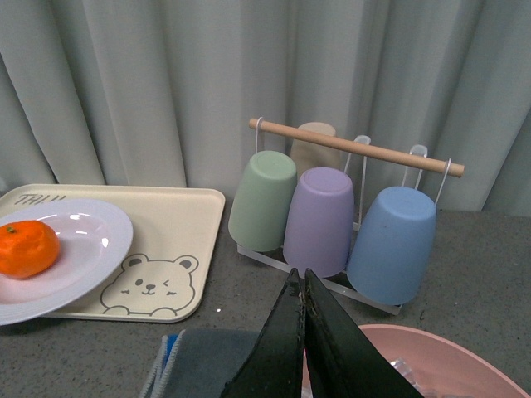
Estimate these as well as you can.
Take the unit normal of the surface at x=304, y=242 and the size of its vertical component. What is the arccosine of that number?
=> 87°
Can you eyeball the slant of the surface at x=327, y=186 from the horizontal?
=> 7°
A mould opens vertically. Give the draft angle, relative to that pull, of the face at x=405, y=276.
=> 1°
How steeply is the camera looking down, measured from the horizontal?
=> 33°
